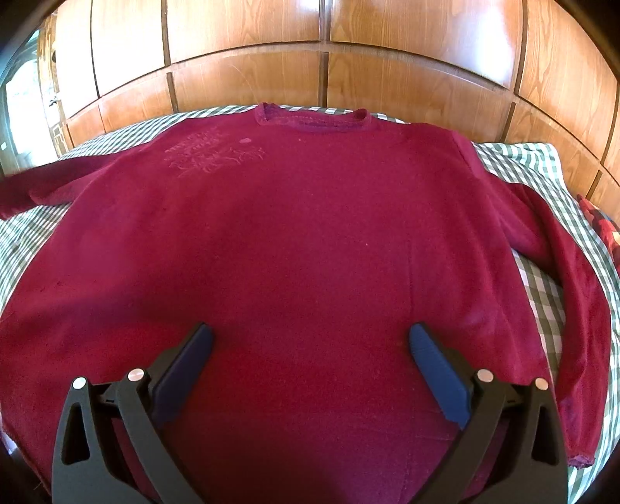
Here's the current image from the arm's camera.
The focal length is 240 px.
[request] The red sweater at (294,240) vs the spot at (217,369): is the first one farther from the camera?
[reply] Yes.
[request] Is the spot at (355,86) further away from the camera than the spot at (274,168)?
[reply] Yes.
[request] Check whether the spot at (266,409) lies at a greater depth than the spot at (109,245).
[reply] No.
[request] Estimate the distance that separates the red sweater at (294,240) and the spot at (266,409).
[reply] 0.09 metres.
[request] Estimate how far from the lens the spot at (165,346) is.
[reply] 0.10 metres.
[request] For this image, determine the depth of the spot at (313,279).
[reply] 0.12 metres.
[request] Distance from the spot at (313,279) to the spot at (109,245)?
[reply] 0.15 metres.
